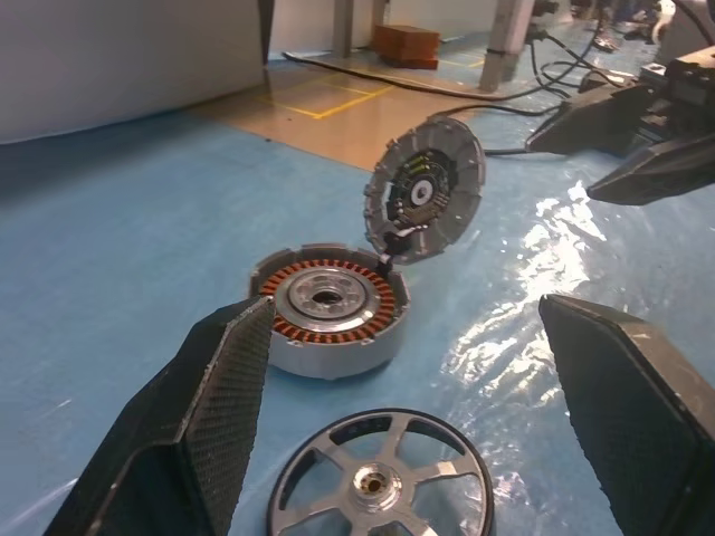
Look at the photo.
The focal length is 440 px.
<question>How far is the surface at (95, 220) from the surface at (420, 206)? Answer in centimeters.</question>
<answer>26.2 cm</answer>
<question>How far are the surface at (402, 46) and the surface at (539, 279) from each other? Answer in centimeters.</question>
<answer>72.7 cm</answer>
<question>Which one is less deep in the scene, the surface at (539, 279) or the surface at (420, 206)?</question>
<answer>the surface at (420, 206)</answer>
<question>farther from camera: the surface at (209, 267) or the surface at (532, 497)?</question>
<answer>the surface at (209, 267)</answer>
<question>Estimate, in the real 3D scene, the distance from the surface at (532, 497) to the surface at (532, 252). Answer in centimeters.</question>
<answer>21.1 cm</answer>
